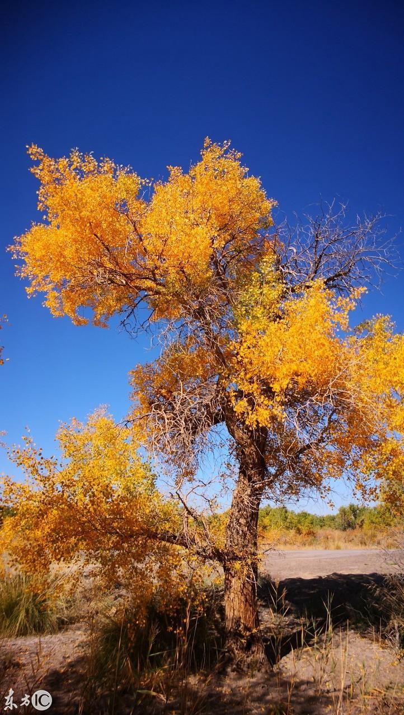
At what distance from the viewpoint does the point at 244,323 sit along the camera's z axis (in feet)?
24.2

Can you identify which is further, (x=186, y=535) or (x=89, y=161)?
(x=89, y=161)

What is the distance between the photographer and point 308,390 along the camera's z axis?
762 cm

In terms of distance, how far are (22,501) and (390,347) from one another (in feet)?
27.1

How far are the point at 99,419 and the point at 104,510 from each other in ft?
20.4

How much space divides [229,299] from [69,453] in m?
6.82

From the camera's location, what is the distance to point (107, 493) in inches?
247

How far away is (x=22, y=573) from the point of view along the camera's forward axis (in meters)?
7.67

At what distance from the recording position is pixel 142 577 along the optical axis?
19.5 feet

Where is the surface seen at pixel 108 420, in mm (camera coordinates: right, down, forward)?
(-2823, 1896, 11406)

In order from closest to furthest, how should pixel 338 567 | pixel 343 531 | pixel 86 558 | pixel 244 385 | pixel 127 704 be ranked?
pixel 127 704
pixel 86 558
pixel 244 385
pixel 338 567
pixel 343 531

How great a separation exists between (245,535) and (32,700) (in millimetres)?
4811

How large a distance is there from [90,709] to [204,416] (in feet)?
15.7

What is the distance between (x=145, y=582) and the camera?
238 inches

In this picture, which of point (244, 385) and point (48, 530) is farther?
point (244, 385)

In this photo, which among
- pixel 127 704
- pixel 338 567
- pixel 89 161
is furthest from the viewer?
pixel 338 567

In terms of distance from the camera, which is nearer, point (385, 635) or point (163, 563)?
point (163, 563)

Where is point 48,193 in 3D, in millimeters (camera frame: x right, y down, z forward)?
(-3381, -3615, 8336)

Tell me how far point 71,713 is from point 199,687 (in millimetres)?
2213

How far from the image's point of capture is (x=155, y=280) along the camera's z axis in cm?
810

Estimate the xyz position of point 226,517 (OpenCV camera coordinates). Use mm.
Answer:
(467, 3073, 7258)

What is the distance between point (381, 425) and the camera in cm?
755

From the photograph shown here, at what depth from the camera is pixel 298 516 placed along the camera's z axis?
28.6 m
